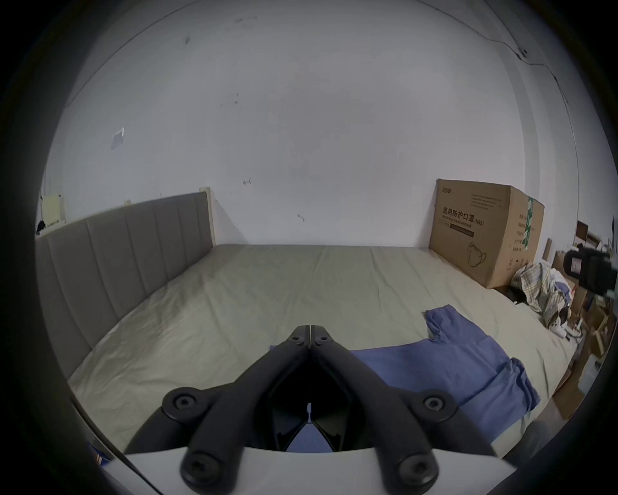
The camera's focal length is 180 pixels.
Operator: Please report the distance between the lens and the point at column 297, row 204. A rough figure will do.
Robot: approximately 42 inches
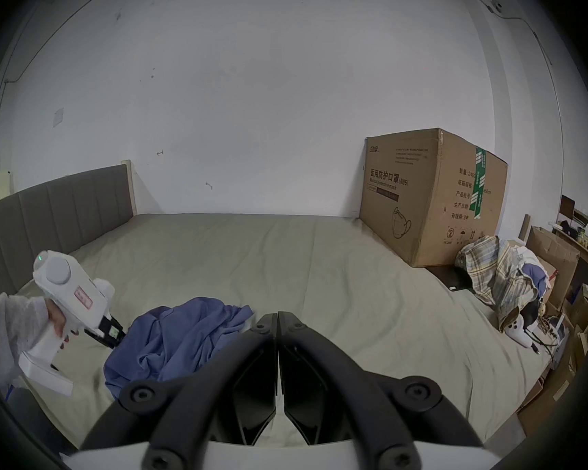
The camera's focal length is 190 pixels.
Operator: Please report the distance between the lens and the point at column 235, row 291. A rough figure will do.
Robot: approximately 18 inches
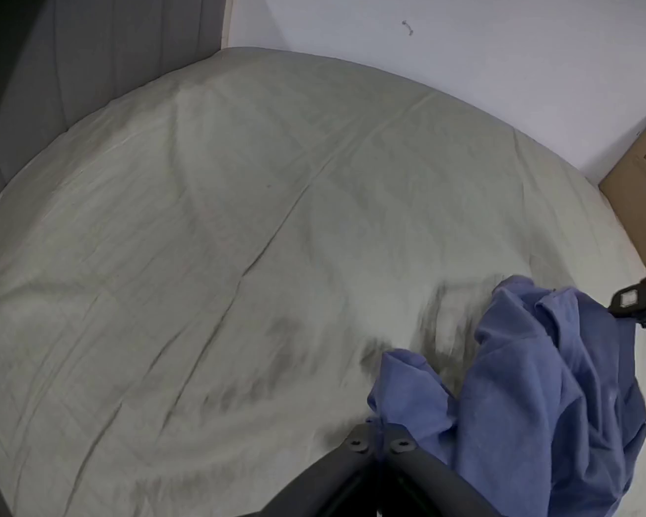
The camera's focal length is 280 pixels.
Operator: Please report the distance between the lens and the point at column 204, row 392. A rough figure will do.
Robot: approximately 6 inches
